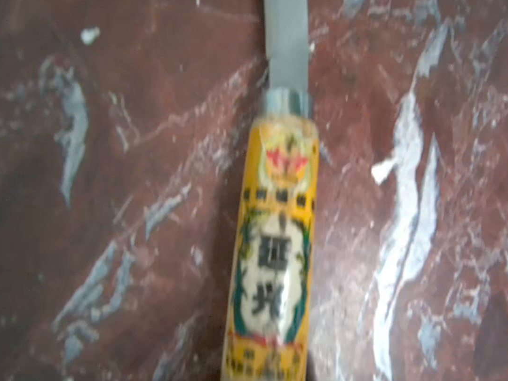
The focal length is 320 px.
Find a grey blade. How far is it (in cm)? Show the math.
Pixel: (289, 16)
Endpoints: (265, 16), (307, 12)
Apparent span = √((307 - 265)² + (16 - 12)²) = 42 px
Real span ≈ 1.4 cm
Depth = focal length × real span / apparent span = 320 × 1.4 / 42 = 10.7 cm
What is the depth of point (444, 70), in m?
0.11
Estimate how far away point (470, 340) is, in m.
0.11
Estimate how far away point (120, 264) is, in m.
0.10
